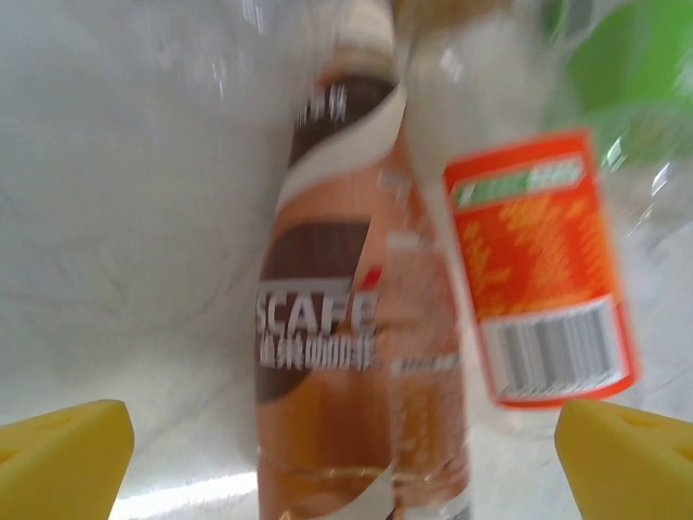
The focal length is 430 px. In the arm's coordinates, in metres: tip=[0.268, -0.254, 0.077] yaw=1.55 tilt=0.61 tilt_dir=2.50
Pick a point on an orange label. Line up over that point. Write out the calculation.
Orange label: at (543, 271)
Where the gripper would land: (337, 417)
Offset right in the image ≈ 0.058 m
Offset up in the image ≈ 0.033 m
Image right, in the arm's axes = (cos(yaw), sin(yaw)) = (cos(1.55), sin(1.55)) = (0.021, 1.000)
Image up, in the arm's axes = (-sin(yaw), cos(yaw)) = (-1.000, 0.021)
Move = offset right × image right + offset up × image up = 0.058 × (0.021, 1.000) + 0.033 × (-1.000, 0.021) = (-0.032, 0.059) m
Target = tip + move = (0.268, -0.254) + (-0.032, 0.059) = (0.236, -0.195) m
Length of the move = √((-0.032)² + 0.059²) = 0.067 m
Lined up before the move (within 0.02 m)? 0.067 ≥ 0.02, so no
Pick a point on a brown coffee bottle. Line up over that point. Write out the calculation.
Brown coffee bottle: at (358, 326)
Where the gripper would land: (337, 417)
Offset right in the image ≈ 0.006 m
Offset up in the image ≈ 0.020 m
Image right, in the arm's axes = (cos(yaw), sin(yaw)) = (cos(1.55), sin(1.55)) = (0.021, 1.000)
Image up, in the arm's axes = (-sin(yaw), cos(yaw)) = (-1.000, 0.021)
Move = offset right × image right + offset up × image up = 0.006 × (0.021, 1.000) + 0.020 × (-1.000, 0.021) = (-0.020, 0.006) m
Target = tip + move = (0.268, -0.254) + (-0.020, 0.006) = (0.248, -0.248) m
Length of the move = √((-0.020)² + 0.006²) = 0.021 m
Lined up before the move (within 0.02 m)? 0.021 ≥ 0.02, so no
